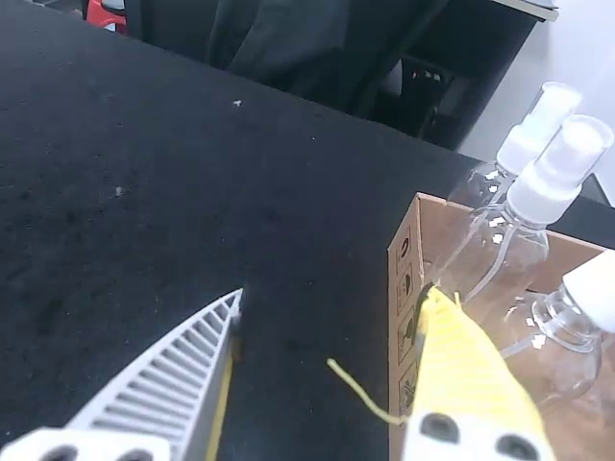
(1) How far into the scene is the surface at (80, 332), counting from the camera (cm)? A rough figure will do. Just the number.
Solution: 22
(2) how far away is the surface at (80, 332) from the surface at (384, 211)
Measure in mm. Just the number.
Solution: 227
